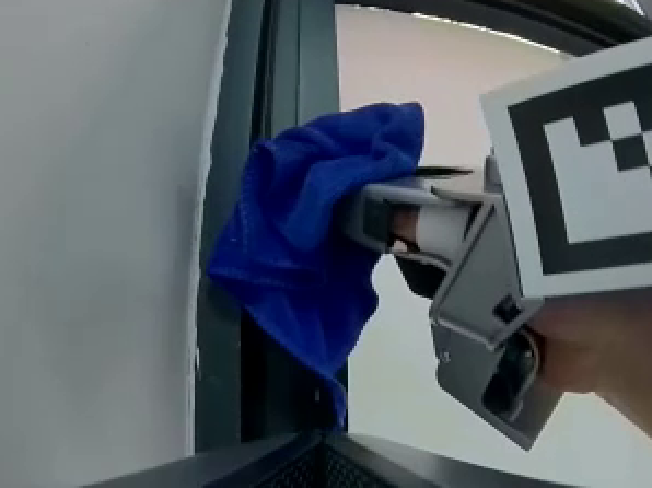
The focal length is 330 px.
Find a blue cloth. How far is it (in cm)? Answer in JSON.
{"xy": [283, 261], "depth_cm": 16.0}
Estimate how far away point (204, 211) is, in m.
0.196
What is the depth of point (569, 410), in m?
0.287
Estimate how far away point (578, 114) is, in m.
0.069
